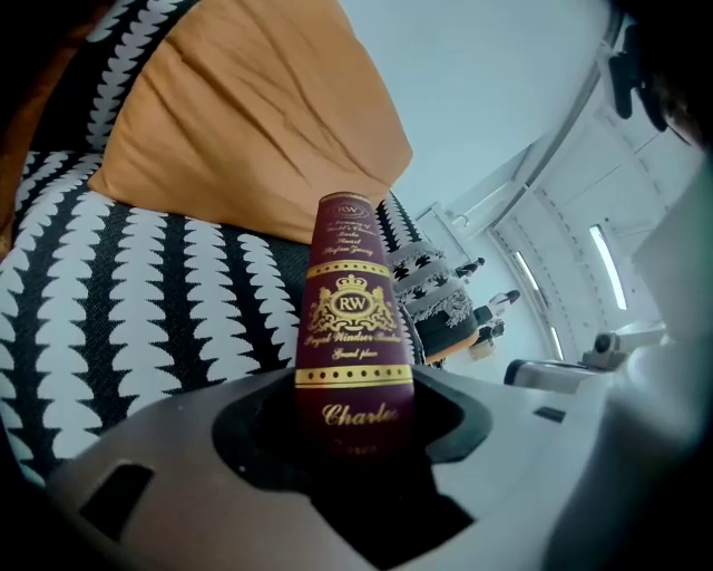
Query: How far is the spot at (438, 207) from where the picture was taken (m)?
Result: 1.127
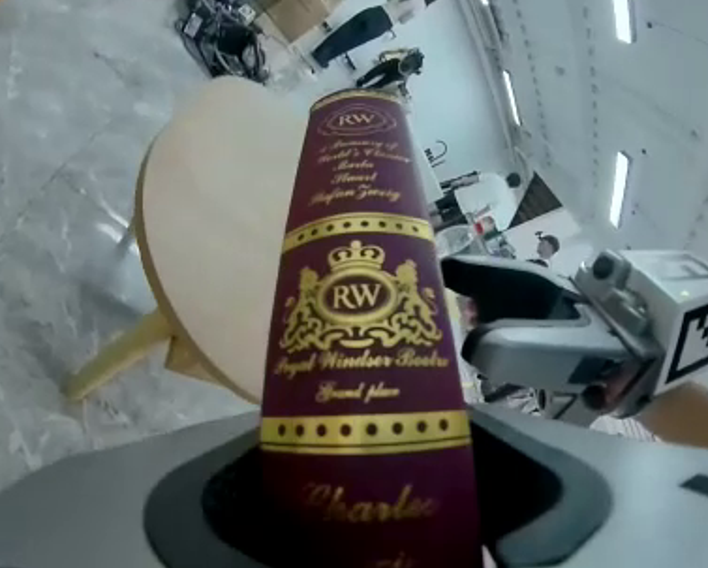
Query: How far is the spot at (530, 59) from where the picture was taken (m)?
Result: 3.417
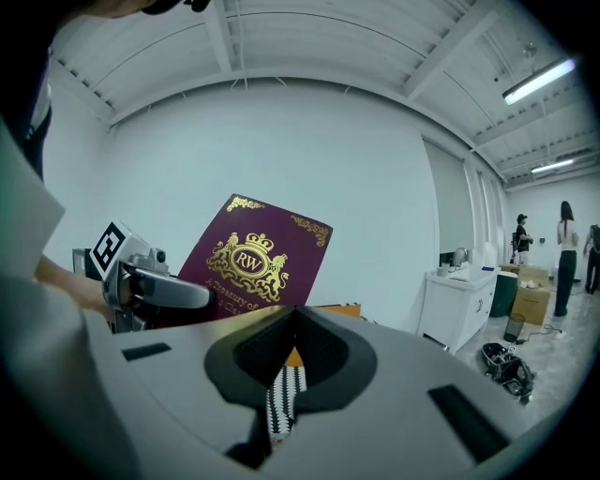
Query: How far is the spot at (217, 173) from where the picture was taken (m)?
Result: 0.961
